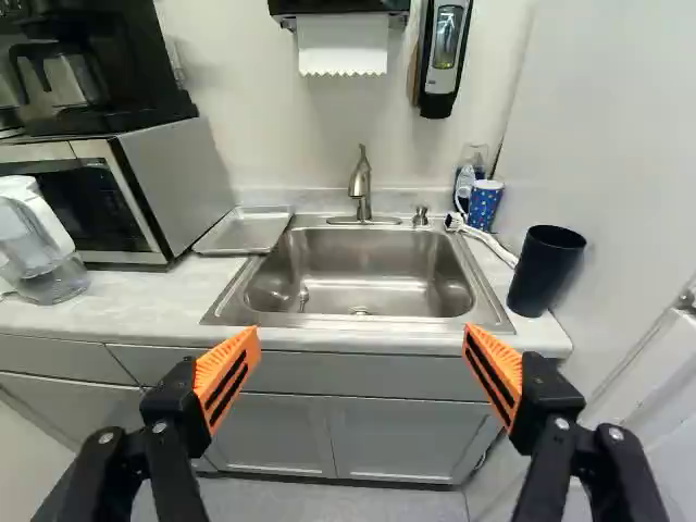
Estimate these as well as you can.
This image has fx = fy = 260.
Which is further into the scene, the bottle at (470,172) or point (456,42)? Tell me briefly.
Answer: Farther: the bottle at (470,172)
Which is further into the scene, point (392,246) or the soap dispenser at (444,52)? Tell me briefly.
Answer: Farther: point (392,246)
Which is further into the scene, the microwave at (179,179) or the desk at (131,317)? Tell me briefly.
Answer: Farther: the microwave
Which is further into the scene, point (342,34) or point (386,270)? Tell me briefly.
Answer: Farther: point (386,270)
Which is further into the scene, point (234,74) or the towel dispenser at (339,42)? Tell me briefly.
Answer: Farther: point (234,74)
